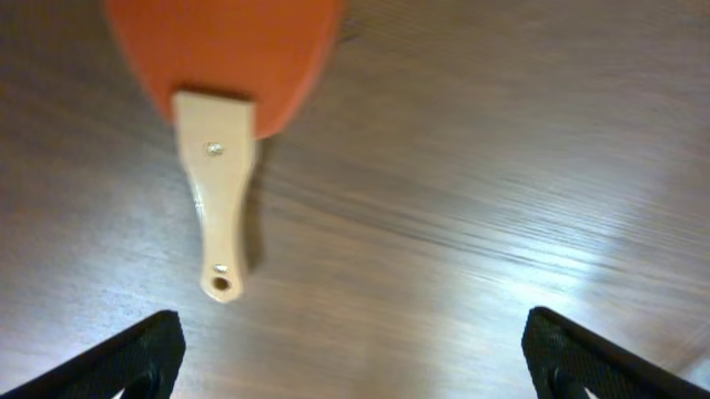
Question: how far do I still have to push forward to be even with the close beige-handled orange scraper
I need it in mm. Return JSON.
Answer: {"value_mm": 90}

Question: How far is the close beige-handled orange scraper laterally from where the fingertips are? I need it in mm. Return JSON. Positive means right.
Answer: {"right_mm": -54}

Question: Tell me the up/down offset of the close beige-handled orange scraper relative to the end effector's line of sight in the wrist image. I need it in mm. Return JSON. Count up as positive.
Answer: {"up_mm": 61}

